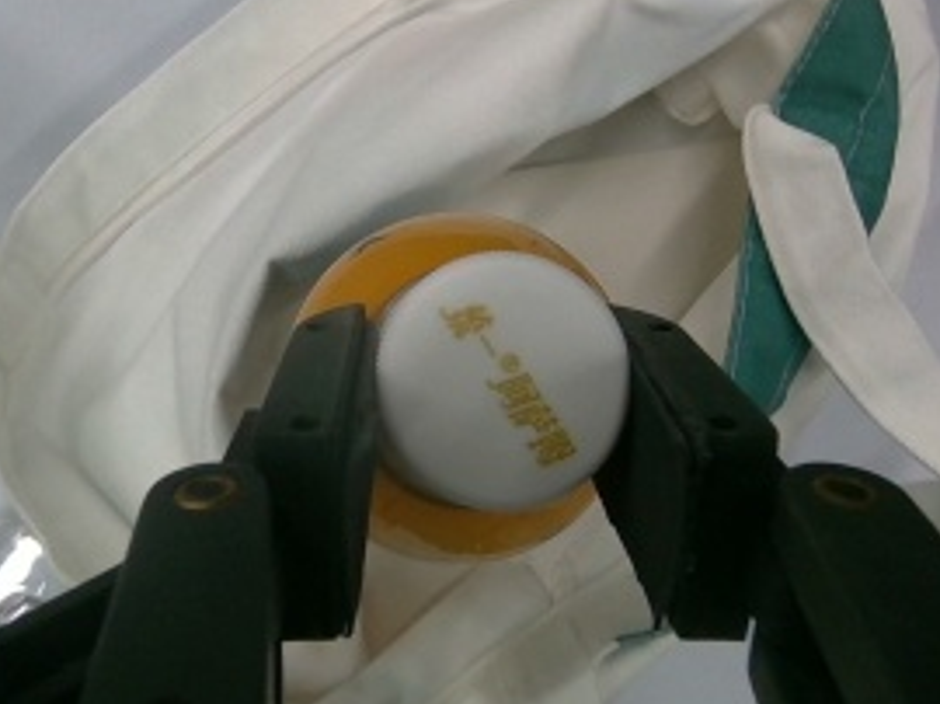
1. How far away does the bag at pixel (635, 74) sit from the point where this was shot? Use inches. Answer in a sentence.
Relative to the camera, the bag at pixel (635, 74) sits at a depth of 8.6 in.
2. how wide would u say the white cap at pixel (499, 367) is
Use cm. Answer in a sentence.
The real width of the white cap at pixel (499, 367) is roughly 3.0 cm.
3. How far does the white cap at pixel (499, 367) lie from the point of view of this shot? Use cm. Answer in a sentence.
The camera sees the white cap at pixel (499, 367) at a depth of 9.2 cm.
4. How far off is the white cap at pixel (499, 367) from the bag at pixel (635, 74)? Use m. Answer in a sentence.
In the real scene, the bag at pixel (635, 74) and the white cap at pixel (499, 367) are separated by 0.157 m, point to point.
